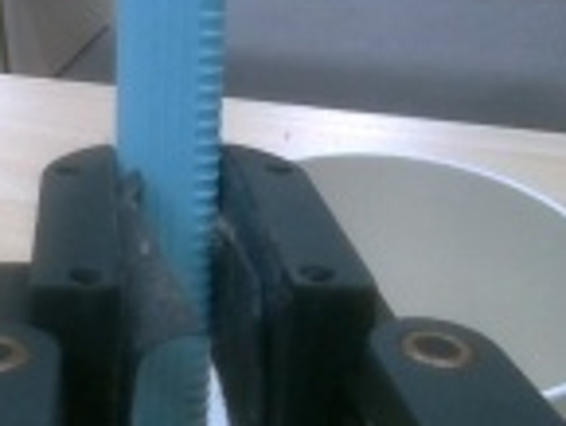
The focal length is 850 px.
Along the viewing direction, how far away is the blue toothbrush seen at (x=173, y=25)?
3.5 inches
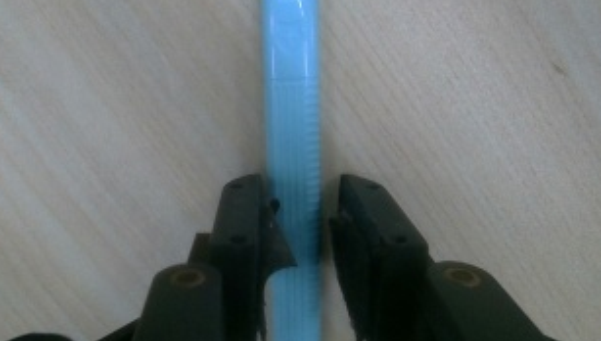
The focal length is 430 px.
Along the viewing direction, how far away is the point at (x=222, y=106)?
4.0 inches
